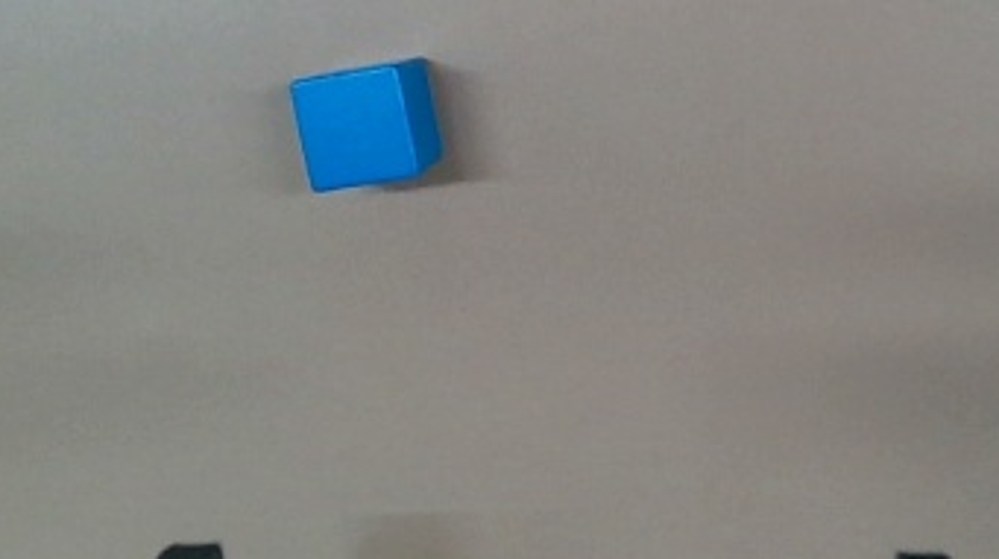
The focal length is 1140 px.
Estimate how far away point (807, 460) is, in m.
0.56
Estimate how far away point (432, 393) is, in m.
0.56
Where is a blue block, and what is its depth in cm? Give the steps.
Position in the image: (367, 121)
Edge pixels: (299, 137), (434, 115)
Size in pixels = √((434 - 299)² + (137 - 115)²) = 137 px
Physical size ≈ 6.0 cm
Depth = focal length · physical size / size in pixels = 1140 · 6.0 / 137 = 49.9 cm
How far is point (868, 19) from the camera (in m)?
0.52
